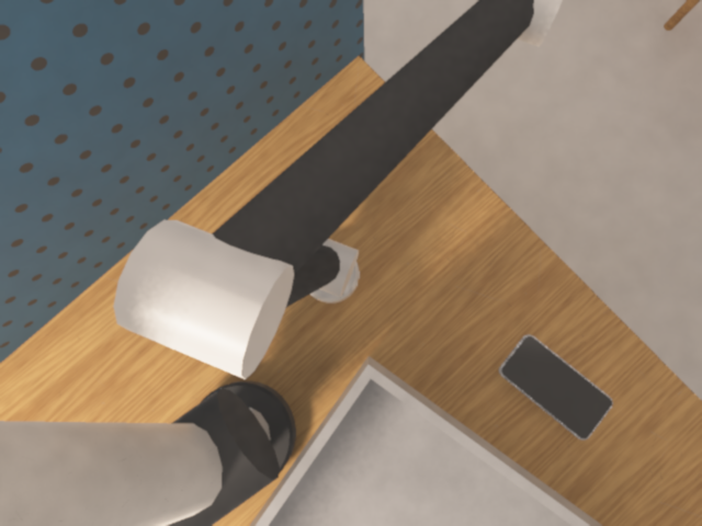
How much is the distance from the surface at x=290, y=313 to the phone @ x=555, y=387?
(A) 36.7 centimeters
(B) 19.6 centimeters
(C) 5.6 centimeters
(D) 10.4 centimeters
A
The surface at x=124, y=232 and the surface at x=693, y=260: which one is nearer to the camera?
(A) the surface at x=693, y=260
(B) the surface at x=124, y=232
B
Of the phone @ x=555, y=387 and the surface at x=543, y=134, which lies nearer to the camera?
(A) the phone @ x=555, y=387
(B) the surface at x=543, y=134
A
